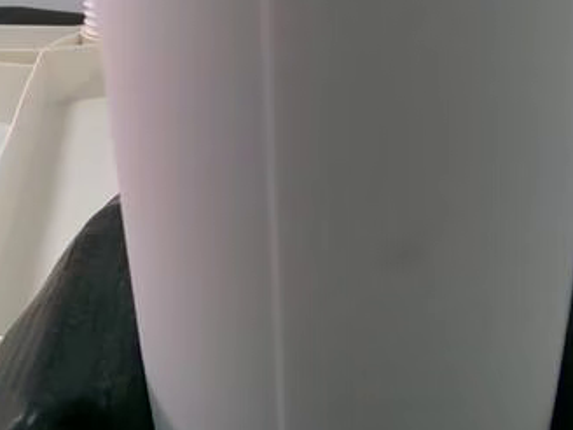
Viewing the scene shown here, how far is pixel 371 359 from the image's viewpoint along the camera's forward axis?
56mm

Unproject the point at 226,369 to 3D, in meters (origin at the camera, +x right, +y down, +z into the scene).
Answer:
(-0.005, 0.012, 0.057)

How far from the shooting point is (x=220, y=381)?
0.06 metres

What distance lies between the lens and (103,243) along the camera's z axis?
0.07 meters

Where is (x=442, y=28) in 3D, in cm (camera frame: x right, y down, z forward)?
(1.2, -1.4, 5.3)

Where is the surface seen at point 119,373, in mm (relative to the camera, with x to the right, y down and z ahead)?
(-14, 13, 59)

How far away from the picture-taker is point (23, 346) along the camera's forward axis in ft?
0.20

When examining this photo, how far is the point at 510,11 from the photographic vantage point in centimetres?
5.4

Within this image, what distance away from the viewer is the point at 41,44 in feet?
1.21

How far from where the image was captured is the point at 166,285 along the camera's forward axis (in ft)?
0.19

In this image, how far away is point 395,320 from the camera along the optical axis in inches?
2.20

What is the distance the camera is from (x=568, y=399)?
6.2 cm
